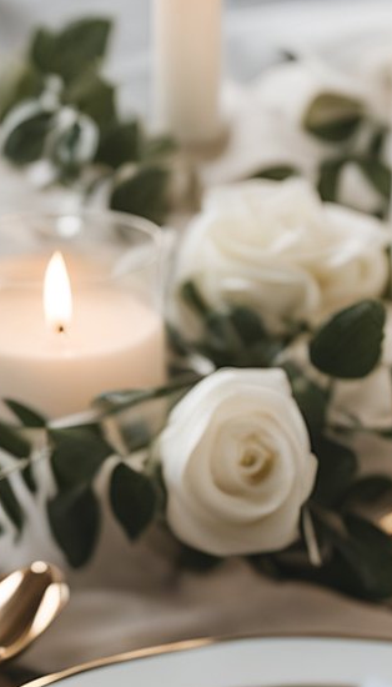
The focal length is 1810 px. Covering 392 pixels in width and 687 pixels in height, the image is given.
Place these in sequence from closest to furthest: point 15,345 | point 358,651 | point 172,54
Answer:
point 358,651, point 15,345, point 172,54

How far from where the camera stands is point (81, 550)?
0.83 meters

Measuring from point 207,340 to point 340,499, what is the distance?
117mm

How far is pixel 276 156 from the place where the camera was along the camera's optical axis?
3.80ft

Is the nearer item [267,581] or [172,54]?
[267,581]

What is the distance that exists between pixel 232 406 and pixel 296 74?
17.8 inches

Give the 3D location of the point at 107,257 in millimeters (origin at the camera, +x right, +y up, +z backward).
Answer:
(-48, 47, -994)

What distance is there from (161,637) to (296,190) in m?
0.26

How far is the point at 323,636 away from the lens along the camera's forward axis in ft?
2.53

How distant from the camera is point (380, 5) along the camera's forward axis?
1.60 metres

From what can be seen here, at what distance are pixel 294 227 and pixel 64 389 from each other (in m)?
0.14

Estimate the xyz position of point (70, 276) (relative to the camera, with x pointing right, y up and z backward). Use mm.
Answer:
(-67, 36, -977)

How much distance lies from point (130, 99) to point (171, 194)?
0.32m

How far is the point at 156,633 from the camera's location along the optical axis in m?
0.83

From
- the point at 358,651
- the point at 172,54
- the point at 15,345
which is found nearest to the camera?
the point at 358,651

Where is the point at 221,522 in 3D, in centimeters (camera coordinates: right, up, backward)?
(1, -8, -81)

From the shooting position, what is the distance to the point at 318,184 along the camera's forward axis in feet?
3.66

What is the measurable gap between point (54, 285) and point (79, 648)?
0.62 ft

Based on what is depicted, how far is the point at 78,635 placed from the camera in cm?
82

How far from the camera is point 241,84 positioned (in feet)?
4.76

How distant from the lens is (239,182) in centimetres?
110

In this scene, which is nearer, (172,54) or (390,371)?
(390,371)

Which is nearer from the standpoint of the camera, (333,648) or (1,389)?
(333,648)
